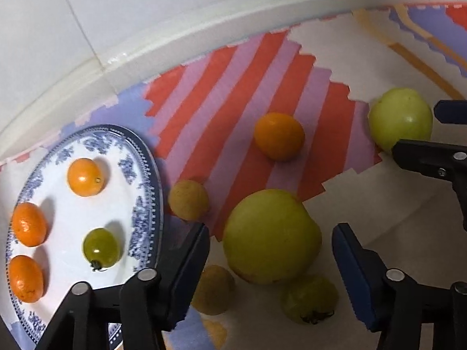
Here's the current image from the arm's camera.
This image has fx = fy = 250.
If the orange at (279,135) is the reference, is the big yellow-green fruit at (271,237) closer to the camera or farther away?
closer

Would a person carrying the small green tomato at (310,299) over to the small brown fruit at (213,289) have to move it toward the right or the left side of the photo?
left

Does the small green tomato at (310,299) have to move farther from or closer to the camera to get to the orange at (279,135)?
farther

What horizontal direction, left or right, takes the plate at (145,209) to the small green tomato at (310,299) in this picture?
right

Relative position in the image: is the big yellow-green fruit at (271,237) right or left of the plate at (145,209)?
right

